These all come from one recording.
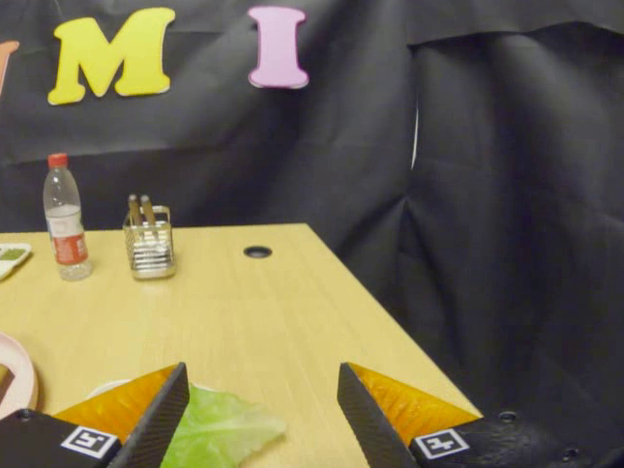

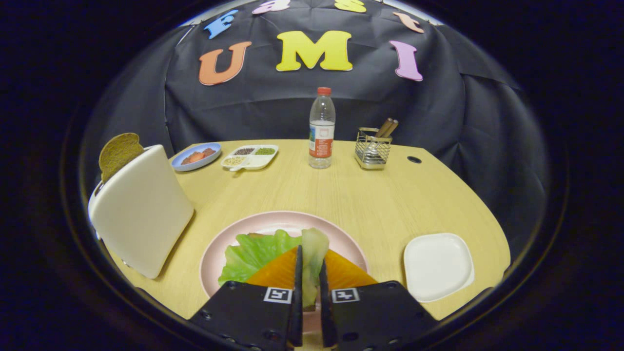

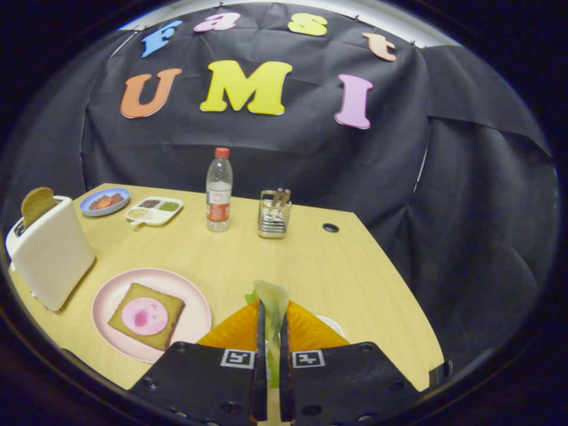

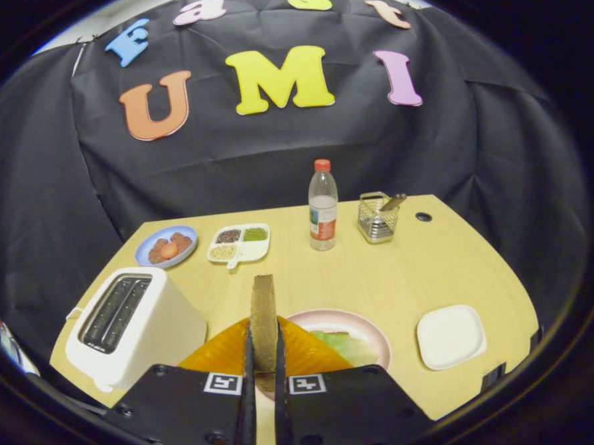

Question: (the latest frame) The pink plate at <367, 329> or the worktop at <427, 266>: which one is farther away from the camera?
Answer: the worktop

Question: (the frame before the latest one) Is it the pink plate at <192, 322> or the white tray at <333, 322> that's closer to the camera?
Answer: The closer one is the pink plate.

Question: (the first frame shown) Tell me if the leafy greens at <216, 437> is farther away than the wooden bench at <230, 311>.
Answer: No.

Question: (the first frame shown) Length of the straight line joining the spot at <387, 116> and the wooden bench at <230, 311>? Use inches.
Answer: Straight line: 30.0 inches.

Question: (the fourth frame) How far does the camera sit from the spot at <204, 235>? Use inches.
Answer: Depth: 23.4 inches.

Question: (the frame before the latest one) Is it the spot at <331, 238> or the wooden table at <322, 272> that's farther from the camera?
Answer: Looks like the spot at <331, 238>.

